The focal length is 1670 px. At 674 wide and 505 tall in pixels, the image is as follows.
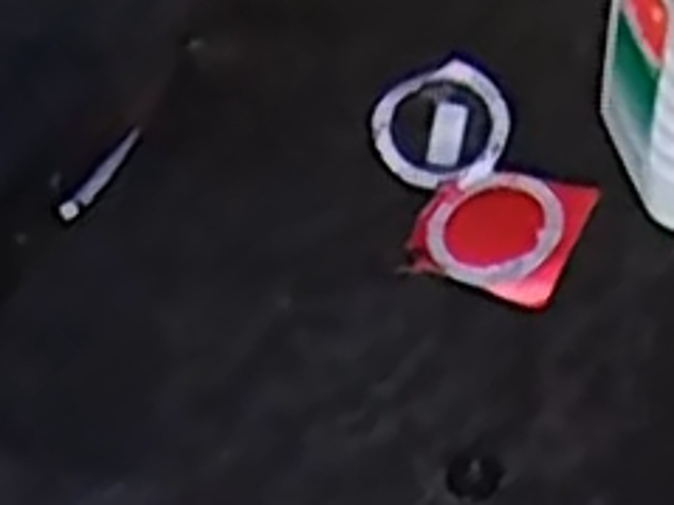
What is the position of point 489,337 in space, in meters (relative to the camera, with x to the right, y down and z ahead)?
(0.071, 0.040, 0.782)

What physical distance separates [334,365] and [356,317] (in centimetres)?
3.0

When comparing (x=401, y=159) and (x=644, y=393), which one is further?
(x=401, y=159)

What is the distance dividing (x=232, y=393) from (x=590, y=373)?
0.532 feet

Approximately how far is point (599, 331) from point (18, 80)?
0.375 metres

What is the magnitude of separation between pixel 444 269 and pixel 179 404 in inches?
5.46

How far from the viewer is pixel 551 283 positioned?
0.789 meters

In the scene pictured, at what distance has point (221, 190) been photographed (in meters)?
0.835

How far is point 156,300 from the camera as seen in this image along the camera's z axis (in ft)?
2.582

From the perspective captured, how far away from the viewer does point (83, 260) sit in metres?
0.790

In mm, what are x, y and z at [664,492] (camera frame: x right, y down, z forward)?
(143, 106, 724)

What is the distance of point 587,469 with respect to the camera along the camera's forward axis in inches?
28.97

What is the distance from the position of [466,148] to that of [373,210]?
5.7 cm

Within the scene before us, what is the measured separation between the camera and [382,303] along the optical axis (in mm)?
803

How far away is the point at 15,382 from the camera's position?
770 mm

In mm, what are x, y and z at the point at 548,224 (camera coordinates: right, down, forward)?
(102, -14, 804)

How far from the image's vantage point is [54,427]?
76.0 cm

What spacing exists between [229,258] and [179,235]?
2.6 cm

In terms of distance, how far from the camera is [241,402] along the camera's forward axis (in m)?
0.763
